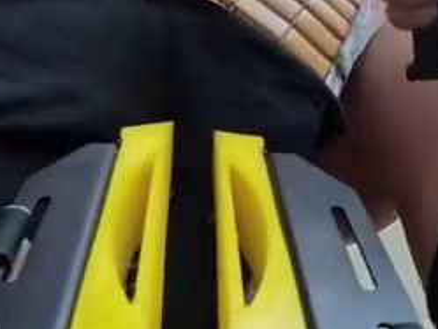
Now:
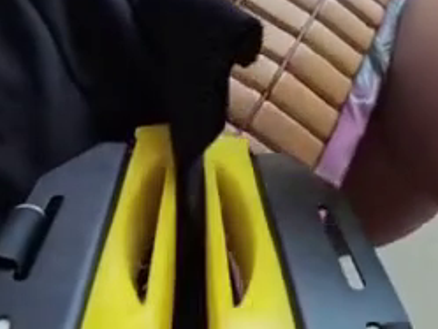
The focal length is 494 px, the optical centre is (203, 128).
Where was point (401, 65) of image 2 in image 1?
[356, 75]
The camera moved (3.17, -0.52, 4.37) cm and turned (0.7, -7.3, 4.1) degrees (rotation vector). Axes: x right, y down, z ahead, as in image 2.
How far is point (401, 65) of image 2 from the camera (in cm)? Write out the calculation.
In image 1: (356, 75)
Lens distortion: too large to triangulate
Depth ≈ 34.7 cm
